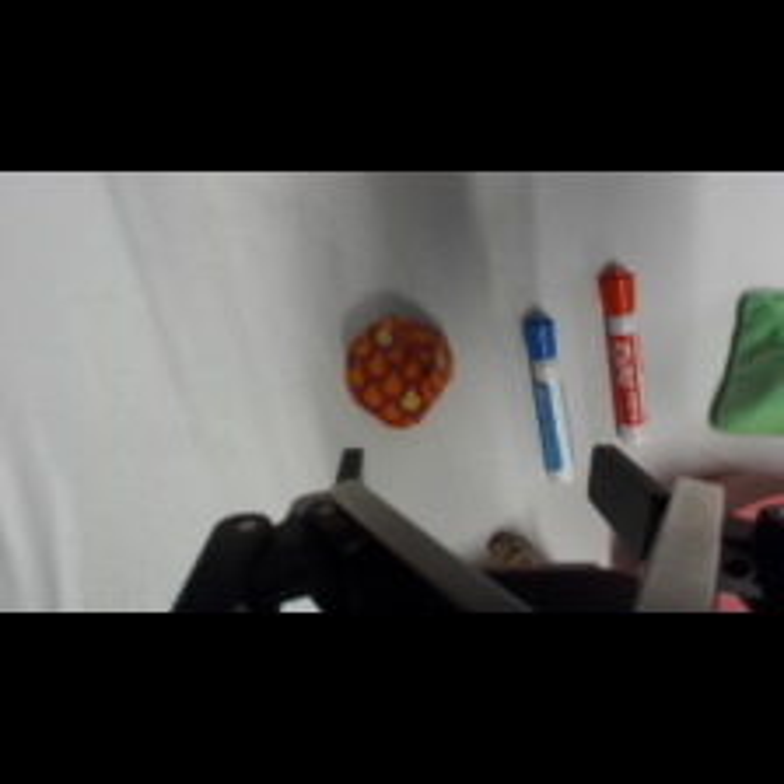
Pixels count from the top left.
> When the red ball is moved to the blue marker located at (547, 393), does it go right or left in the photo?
Right.
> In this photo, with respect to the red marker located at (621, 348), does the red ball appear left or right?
Left.
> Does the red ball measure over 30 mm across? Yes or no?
Yes.
